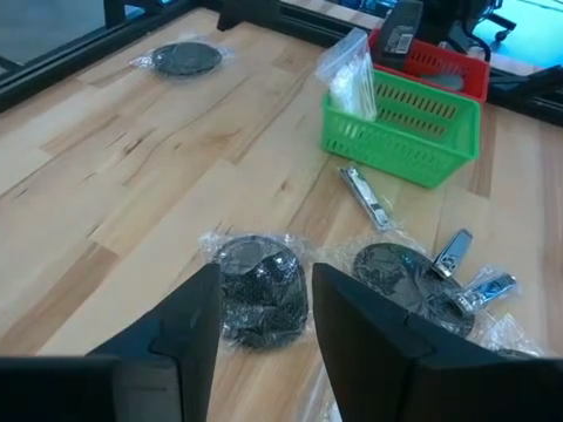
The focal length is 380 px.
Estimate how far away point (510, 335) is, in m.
0.286
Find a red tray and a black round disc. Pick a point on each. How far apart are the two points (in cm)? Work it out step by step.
Red tray: pixel (431, 60), depth ≈ 48.7 cm
Black round disc: pixel (183, 59), depth ≈ 50.8 cm
Difference in the image plane ≈ 32.2 cm
Depth difference = 50.8 - 48.7 = 2.1 cm
Straight-line distance = sqrt(difference in the image plane^2 + depth difference^2) = sqrt(32.2^2 + 2.1^2) = 32.3 cm
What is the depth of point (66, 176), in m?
0.350
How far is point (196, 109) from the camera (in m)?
0.443
